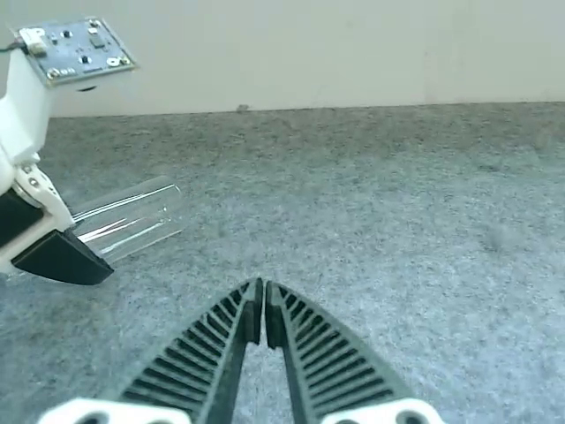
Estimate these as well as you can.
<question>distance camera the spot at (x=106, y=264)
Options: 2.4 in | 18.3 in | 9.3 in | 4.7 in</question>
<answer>9.3 in</answer>
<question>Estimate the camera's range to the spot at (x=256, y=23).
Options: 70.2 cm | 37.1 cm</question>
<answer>37.1 cm</answer>
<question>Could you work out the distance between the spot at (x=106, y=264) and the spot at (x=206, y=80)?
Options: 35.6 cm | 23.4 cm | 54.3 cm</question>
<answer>23.4 cm</answer>
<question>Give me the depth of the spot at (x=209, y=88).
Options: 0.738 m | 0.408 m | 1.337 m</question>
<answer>0.408 m</answer>
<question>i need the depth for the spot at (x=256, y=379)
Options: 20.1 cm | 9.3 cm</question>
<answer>20.1 cm</answer>
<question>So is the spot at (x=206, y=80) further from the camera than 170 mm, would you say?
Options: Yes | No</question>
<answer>Yes</answer>
